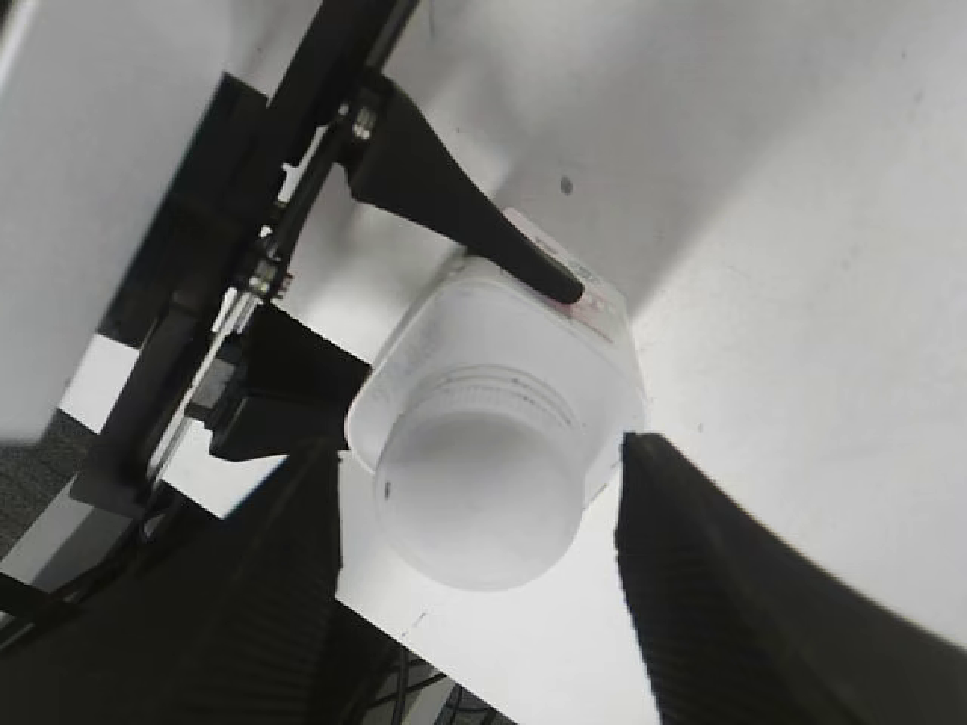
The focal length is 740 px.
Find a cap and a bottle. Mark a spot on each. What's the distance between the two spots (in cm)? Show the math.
Cap: at (479, 506), depth ≈ 13.2 cm
Bottle: at (520, 340), depth ≈ 15.2 cm
Offset across the image ≈ 3.1 cm
Depth offset = 15.2 − 13.2 = 2.0 cm
Straight-line distance = √(offset across the image² + depth offset²) = √(3.1² + 2.0²) = 3.7 cm
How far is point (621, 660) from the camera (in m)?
0.286
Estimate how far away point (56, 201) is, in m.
0.086
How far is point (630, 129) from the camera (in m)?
0.230
